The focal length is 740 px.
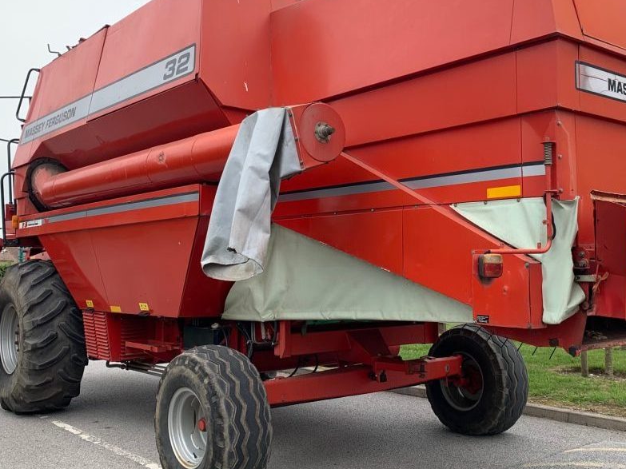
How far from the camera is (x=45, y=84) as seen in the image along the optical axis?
8.35 m

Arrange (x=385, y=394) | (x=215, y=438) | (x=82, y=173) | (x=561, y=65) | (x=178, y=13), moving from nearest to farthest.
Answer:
(x=561, y=65), (x=215, y=438), (x=178, y=13), (x=82, y=173), (x=385, y=394)

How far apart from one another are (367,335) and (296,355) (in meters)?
0.67

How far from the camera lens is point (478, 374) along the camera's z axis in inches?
251

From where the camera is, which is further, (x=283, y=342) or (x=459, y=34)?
(x=283, y=342)

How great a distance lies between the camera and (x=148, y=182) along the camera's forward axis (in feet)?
19.4

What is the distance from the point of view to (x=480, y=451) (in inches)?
232

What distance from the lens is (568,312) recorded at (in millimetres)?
3744

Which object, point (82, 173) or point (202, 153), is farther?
point (82, 173)

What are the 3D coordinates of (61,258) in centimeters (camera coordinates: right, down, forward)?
(-247, 23, 744)

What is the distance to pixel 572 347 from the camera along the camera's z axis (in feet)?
12.8

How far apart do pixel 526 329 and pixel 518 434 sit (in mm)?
2851

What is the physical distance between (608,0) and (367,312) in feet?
7.86

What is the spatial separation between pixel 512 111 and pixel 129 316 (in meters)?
4.37

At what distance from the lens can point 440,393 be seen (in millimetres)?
6601

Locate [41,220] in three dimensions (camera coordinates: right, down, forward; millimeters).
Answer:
(-2764, -141, 7722)

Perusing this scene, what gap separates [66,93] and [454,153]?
4.80 meters

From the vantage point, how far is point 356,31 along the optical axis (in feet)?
16.2

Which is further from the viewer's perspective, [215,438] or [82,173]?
[82,173]

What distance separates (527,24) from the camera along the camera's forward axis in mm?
3957

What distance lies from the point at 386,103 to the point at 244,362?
1916mm

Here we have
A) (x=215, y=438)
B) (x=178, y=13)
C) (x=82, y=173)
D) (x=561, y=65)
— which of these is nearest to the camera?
(x=561, y=65)

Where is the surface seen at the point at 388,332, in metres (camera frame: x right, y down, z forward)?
(0.61, 0.80, 5.99)
